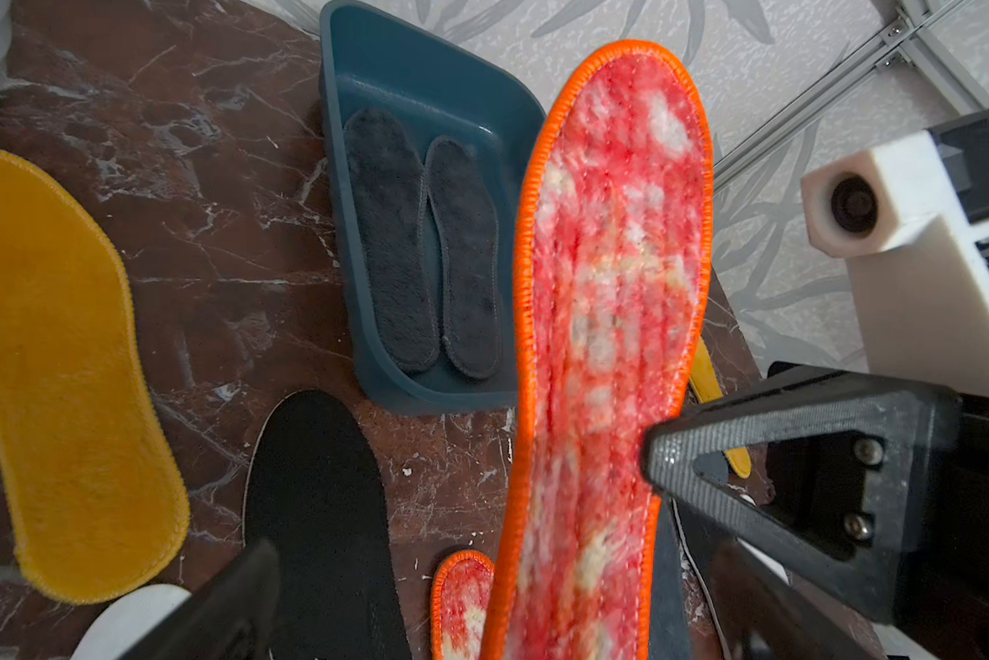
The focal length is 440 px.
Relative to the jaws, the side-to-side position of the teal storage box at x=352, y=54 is 13.7 centimetres left.
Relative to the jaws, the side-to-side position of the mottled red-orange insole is 3.4 centimetres right.
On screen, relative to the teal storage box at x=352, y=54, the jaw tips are lower.
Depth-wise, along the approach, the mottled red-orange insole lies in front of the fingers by 5.7 centimetres.
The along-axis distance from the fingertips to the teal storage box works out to 40.2 centimetres.
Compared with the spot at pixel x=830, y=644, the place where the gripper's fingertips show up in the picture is higher.
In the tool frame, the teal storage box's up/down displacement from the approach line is 11.0 centimetres up.
